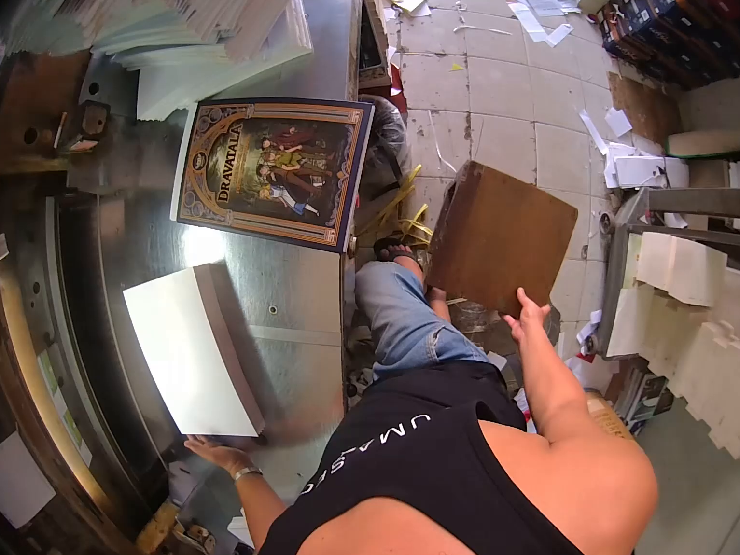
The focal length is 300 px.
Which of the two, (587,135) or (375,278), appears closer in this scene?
(375,278)

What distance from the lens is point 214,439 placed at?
1.668 feet

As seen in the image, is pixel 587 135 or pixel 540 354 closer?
pixel 540 354

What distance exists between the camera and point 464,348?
48.3 cm

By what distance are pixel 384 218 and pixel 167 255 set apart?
84.5 cm

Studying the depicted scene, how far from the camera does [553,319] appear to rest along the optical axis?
112.4 centimetres

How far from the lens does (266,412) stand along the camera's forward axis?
0.49 meters

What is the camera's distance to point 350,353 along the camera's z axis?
0.92m

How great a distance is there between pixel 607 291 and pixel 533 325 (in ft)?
2.69

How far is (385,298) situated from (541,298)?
0.36 meters

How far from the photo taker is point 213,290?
44.9 cm

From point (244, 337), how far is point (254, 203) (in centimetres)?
22.1

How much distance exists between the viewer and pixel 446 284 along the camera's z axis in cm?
63.6

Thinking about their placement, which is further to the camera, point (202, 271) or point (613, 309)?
point (613, 309)

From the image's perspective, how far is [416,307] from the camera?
1.895 feet

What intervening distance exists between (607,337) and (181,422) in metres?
1.48

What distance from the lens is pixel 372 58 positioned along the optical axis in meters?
0.49

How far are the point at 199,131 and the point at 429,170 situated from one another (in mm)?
887

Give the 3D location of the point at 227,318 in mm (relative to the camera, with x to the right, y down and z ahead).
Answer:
(-242, 69, 463)

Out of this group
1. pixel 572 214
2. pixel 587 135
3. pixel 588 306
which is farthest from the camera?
pixel 588 306

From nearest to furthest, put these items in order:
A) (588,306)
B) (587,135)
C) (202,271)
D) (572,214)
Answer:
(202,271) → (572,214) → (587,135) → (588,306)

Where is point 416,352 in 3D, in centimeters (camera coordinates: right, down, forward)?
(7.9, 12.6, 48.9)

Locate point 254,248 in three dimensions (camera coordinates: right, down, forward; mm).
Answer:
(-177, -45, 433)
